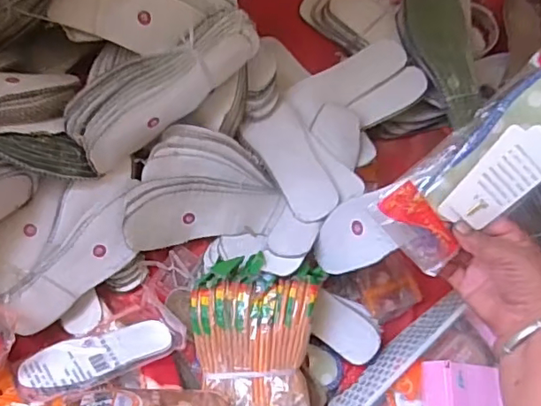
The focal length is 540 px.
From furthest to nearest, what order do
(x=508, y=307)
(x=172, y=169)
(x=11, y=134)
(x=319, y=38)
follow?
(x=319, y=38) > (x=172, y=169) > (x=11, y=134) > (x=508, y=307)

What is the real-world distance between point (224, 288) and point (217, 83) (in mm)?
236

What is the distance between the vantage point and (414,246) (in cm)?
51.5

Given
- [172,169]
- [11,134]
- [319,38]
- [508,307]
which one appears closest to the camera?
[508,307]

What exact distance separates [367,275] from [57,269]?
0.376 meters

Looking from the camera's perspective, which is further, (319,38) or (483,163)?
(319,38)

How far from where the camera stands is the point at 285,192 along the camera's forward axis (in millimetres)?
662

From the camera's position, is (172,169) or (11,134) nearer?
(11,134)

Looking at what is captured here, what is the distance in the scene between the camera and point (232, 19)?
0.606 metres

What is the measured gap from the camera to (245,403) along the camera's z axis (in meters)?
0.590

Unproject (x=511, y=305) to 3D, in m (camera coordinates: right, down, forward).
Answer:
(0.195, 0.086, 0.473)

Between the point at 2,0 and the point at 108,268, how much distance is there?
342 mm

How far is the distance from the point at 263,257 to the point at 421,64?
32.9 cm

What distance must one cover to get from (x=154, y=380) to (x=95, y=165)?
257 millimetres

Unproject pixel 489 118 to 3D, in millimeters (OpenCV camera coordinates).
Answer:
(182, -70, 495)

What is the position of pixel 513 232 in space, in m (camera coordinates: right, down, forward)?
(0.208, 0.027, 0.505)

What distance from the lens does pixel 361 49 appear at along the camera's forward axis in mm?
761

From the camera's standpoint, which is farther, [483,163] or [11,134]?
[11,134]

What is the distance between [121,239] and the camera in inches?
24.71

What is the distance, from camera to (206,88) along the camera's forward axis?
62.8 cm

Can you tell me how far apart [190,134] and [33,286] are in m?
0.254

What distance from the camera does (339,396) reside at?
64.9cm

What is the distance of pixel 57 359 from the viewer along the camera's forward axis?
1.927ft
